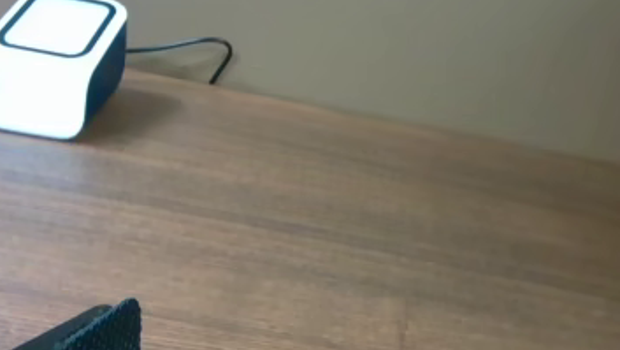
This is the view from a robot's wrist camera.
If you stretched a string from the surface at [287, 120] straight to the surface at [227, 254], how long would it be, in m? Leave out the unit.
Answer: 0.220
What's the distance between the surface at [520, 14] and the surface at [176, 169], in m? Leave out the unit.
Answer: 0.375
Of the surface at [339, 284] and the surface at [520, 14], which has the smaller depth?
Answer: surface at [339, 284]
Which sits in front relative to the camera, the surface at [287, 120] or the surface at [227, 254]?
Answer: surface at [227, 254]
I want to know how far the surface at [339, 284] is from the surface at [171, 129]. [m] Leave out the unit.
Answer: 0.235
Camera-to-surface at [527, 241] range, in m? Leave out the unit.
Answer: 0.466
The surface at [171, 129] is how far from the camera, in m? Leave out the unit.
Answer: 0.539
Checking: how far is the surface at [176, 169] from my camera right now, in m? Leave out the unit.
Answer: 0.484
